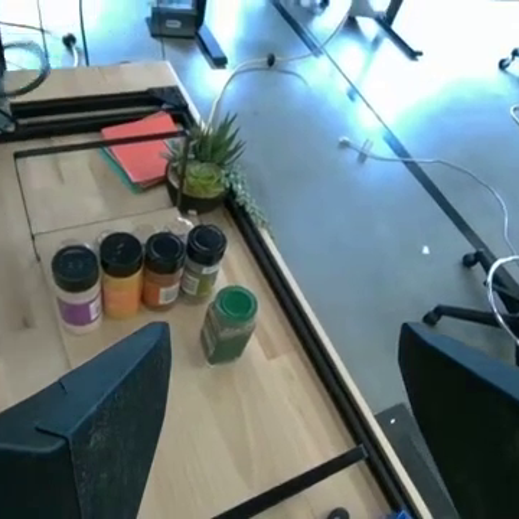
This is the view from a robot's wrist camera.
Input: Would shifting the gripper slightly rightward, as seen by the camera, bring it nearer to the black lid at (77,273)?
A. yes
B. no
Output: B
Input: Looking at a transparency of this image from its reverse side, is the black lid at (77,273) to the left or right?
A. right
B. left
Output: A
